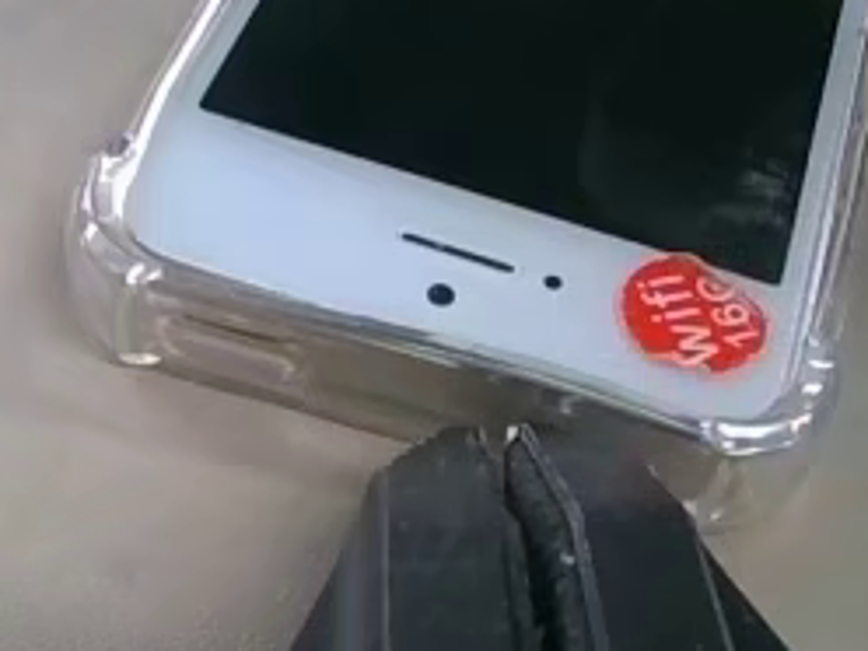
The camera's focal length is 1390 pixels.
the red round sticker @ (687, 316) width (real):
1.2 centimetres
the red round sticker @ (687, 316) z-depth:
10.6 centimetres
